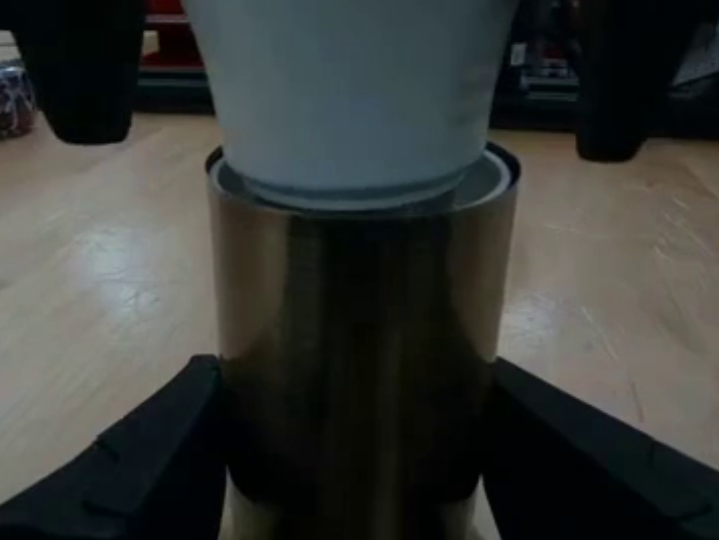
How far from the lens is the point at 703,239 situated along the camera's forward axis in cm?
26.3

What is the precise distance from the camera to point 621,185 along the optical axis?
1.042 ft

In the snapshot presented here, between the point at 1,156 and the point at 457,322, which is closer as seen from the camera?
the point at 457,322

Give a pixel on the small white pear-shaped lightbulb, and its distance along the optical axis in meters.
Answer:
(336, 43), 0.062 meters

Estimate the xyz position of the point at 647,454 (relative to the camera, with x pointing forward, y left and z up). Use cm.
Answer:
(7.5, -3.1, -2.0)

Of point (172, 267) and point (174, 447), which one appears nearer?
point (174, 447)

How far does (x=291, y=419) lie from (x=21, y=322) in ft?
0.470

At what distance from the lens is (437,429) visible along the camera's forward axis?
8.7 cm

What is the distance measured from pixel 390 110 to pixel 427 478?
5.0 cm

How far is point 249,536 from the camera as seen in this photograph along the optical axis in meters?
0.100

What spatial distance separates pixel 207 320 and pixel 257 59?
142mm

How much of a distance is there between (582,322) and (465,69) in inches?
5.91

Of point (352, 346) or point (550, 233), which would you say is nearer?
point (352, 346)

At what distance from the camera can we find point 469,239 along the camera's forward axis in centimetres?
7.6

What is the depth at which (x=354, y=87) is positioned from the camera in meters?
0.065

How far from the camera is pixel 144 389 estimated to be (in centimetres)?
16.3

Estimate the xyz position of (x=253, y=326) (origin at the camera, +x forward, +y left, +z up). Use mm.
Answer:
(81, 13, -7)

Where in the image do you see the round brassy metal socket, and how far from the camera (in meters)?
(360, 377), 0.079 meters

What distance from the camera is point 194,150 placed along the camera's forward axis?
36.1cm
